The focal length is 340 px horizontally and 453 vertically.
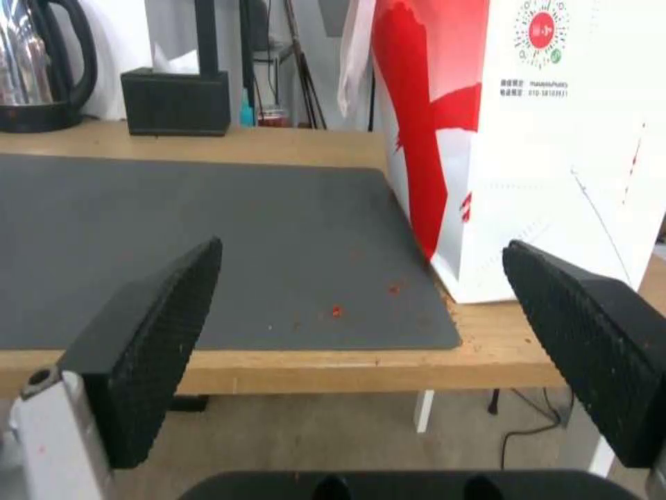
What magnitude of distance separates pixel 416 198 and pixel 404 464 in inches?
39.36

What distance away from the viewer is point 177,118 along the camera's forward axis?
0.722 metres

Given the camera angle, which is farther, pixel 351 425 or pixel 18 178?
pixel 351 425

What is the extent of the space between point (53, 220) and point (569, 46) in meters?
0.573

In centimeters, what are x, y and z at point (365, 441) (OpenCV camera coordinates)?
(10.6, 51.8, 118.4)

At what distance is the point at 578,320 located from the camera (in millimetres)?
87

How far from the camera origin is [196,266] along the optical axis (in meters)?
0.107

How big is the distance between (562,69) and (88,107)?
37.43 inches

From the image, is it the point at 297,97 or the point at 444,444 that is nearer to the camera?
the point at 444,444

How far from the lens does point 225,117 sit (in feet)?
2.484

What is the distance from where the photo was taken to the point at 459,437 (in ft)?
4.067

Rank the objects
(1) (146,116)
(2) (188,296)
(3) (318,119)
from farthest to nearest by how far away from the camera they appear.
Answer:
1. (3) (318,119)
2. (1) (146,116)
3. (2) (188,296)

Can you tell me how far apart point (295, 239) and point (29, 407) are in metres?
0.350

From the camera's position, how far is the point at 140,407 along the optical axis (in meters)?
0.079

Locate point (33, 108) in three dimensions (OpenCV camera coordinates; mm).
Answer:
(-614, -211, 668)

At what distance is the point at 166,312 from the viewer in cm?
9.0

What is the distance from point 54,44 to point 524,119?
86.5 cm

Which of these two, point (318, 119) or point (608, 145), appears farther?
point (318, 119)

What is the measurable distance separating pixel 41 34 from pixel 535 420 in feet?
5.742

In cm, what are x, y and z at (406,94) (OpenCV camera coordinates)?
(6.7, -10.9, 31.7)

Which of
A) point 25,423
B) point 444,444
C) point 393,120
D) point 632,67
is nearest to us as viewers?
point 25,423

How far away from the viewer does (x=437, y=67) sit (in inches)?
11.00

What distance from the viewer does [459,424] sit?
4.199ft
